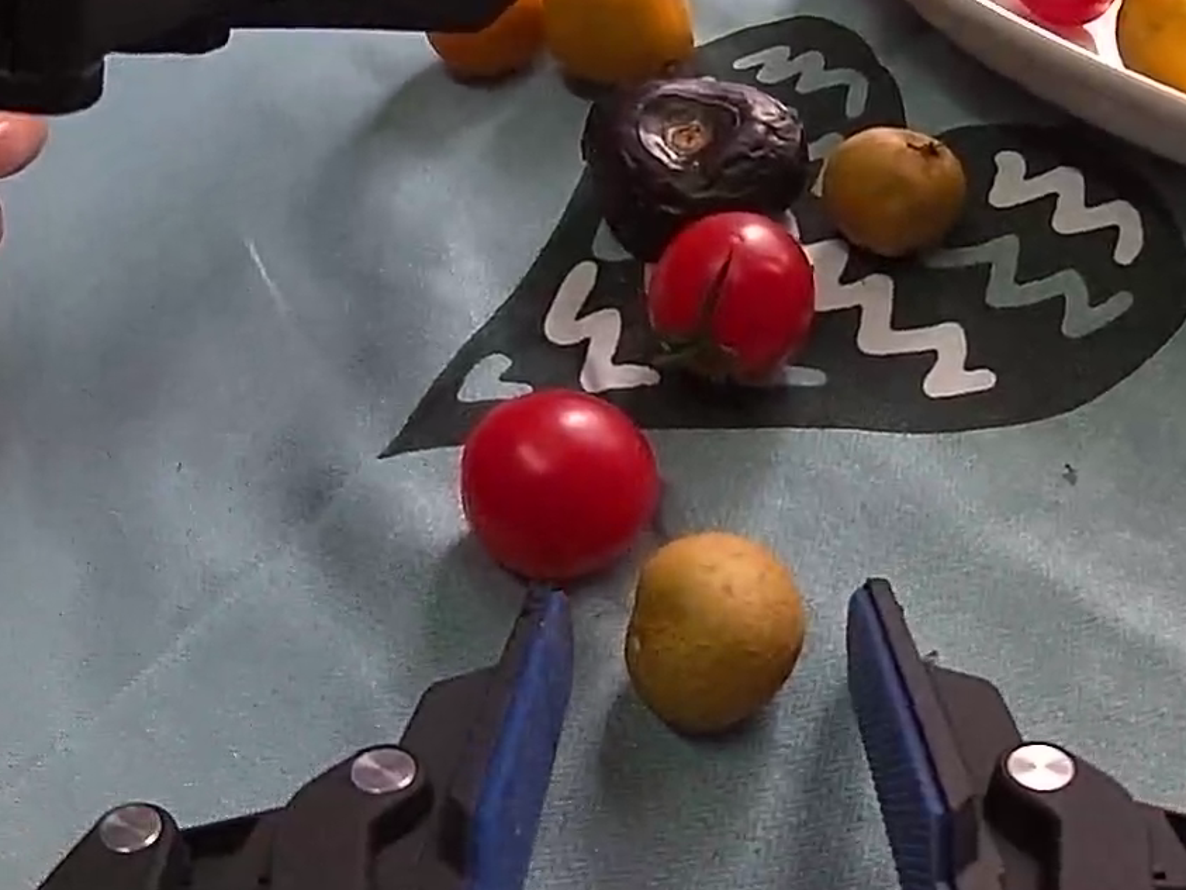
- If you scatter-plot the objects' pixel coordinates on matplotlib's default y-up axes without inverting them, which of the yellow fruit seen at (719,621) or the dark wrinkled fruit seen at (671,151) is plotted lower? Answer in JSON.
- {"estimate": "the dark wrinkled fruit"}
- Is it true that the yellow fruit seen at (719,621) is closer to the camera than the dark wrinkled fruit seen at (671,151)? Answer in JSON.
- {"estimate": "yes"}
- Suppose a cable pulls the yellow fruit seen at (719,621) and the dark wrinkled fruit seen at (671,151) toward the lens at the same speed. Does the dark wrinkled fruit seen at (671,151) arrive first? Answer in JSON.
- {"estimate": "no"}
